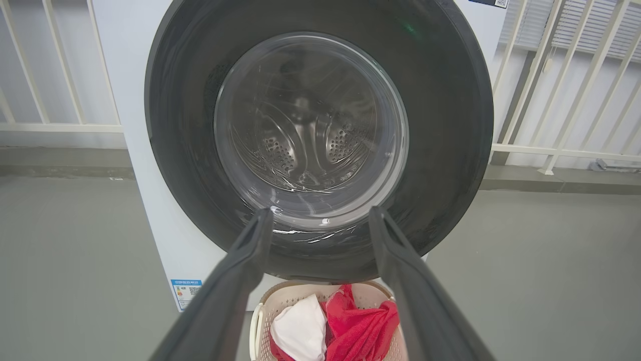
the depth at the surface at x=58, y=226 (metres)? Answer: around 0.710m
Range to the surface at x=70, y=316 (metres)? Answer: around 0.496m
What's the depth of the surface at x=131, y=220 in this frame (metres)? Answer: around 0.790m
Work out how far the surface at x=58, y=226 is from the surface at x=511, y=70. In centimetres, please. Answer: around 200.2cm
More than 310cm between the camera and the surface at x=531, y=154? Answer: nope
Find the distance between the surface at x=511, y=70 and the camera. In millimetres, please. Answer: around 1211mm
